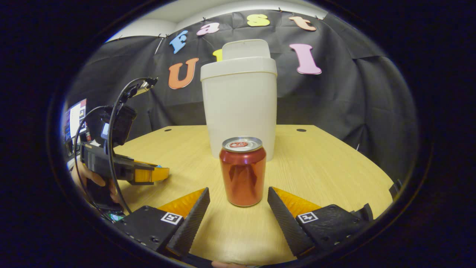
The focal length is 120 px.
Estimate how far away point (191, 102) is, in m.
0.803
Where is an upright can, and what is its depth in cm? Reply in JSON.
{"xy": [243, 170], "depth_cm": 14.0}
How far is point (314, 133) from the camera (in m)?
0.497
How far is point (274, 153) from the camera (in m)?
0.356
